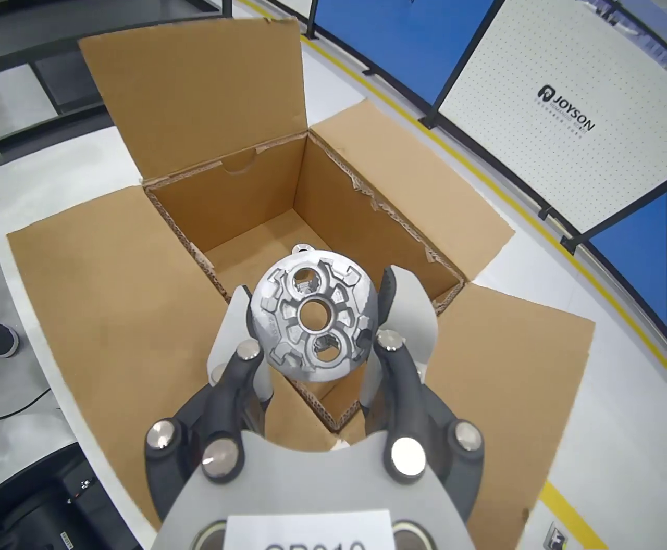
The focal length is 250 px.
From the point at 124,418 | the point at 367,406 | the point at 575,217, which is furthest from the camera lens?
the point at 575,217

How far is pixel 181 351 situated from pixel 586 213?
98.80 inches

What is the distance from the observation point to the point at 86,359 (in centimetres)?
16.8

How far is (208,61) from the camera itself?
0.234m

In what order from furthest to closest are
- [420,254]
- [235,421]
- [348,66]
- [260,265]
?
1. [348,66]
2. [260,265]
3. [420,254]
4. [235,421]

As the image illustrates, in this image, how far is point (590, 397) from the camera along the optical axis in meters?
1.226

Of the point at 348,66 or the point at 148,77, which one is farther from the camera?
the point at 348,66

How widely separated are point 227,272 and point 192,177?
0.152 metres

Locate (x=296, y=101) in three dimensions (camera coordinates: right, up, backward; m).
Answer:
(-0.035, 0.239, -0.323)

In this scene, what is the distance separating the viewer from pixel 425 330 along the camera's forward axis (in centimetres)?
9.2

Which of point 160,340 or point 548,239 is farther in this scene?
point 548,239

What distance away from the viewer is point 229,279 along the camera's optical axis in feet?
1.273

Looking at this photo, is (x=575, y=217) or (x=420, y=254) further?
(x=575, y=217)

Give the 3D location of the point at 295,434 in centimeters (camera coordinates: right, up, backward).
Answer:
(-1.9, -11.2, -18.3)

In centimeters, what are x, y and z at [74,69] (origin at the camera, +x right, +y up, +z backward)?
(-117.2, 101.7, -104.5)

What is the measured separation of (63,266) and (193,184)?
15.2cm

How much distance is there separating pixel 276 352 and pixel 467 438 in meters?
0.073

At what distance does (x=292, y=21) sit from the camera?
26.6 cm

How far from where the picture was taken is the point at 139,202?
23.9cm

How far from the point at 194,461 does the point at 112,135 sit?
648 mm

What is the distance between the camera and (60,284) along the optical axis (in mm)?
186

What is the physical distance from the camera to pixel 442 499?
53mm

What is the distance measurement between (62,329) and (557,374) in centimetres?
38.0
